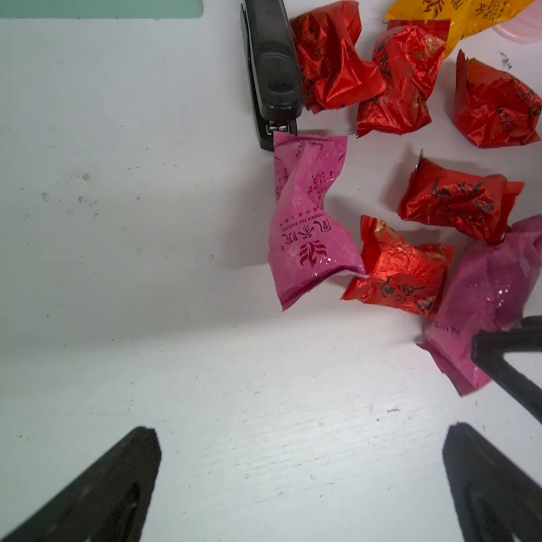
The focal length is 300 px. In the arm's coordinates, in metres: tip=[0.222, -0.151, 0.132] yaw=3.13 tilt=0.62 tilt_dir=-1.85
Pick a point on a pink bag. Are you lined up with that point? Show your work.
Pink bag: at (494, 281)
Going straight down, the gripper lands at: (273, 365)
Gap right in the picture ~ 0.139 m
Gap up in the picture ~ 0.054 m
Picture right, in the arm's axes = (cos(yaw), sin(yaw)) = (cos(3.13), sin(3.13)) = (-1.000, 0.012)
Picture up, in the arm's axes = (-sin(yaw), cos(yaw)) = (-0.012, -1.000)
Move = gap right * picture right + gap up * picture up = 0.139 * (-1.000, 0.012) + 0.054 * (-0.012, -1.000) = (-0.140, -0.052) m
New position = tip + move = (0.222, -0.151) + (-0.140, -0.052) = (0.082, -0.203) m
Length of the move = sqrt((-0.140)**2 + (-0.052)**2) = 0.149 m
Lined up (within 0.02 m)? 0.149 >= 0.02, so no
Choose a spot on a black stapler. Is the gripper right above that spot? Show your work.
Black stapler: at (271, 51)
Going straight down, the gripper lands at: (273, 365)
Gap right in the picture ~ -0.006 m
Gap up in the picture ~ 0.192 m
Picture right, in the arm's axes = (cos(yaw), sin(yaw)) = (cos(3.13), sin(3.13)) = (-1.000, 0.012)
Picture up, in the arm's axes = (-sin(yaw), cos(yaw)) = (-0.012, -1.000)
Move = gap right * picture right + gap up * picture up = -0.006 * (-1.000, 0.012) + 0.192 * (-0.012, -1.000) = (0.004, -0.192) m
New position = tip + move = (0.222, -0.151) + (0.004, -0.192) = (0.226, -0.343) m
Length of the move = sqrt(0.004**2 + (-0.192)**2) = 0.192 m
Lined up (within 0.02 m)? 0.192 >= 0.02, so no
